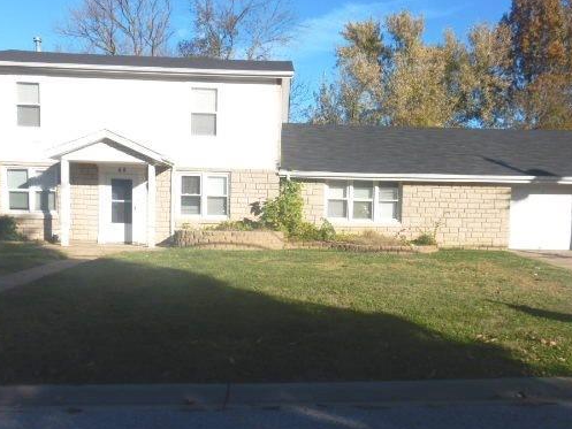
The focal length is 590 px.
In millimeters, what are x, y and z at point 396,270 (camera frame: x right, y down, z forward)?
(2096, 1070, 11156)

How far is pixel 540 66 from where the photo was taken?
110ft

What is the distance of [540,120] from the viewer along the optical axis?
3207 cm

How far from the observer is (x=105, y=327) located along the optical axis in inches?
265

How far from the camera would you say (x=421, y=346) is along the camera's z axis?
6082mm

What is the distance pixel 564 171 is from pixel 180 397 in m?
15.2

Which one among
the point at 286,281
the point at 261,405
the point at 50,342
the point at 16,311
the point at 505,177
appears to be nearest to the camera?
the point at 261,405

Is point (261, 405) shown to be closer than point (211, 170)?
Yes

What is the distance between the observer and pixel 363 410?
15.7 feet

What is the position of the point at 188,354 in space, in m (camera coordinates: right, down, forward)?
(-0.96, 1.37, 5.81)

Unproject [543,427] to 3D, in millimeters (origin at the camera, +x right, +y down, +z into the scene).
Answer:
(1948, 1609, 4426)

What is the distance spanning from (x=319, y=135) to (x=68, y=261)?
32.7 ft

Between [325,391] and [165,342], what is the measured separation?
197cm

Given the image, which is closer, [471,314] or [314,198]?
[471,314]

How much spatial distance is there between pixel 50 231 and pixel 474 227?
1207 centimetres

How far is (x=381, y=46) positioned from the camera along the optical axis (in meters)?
34.7

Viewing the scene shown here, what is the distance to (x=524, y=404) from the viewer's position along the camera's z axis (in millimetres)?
4898

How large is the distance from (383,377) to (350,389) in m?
0.40

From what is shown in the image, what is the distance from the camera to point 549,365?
5612 millimetres

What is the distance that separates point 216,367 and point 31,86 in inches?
530

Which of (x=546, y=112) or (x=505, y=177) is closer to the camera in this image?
(x=505, y=177)

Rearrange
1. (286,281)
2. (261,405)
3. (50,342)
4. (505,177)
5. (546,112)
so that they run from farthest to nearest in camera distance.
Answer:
(546,112) > (505,177) > (286,281) > (50,342) > (261,405)

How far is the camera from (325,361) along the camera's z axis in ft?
18.6
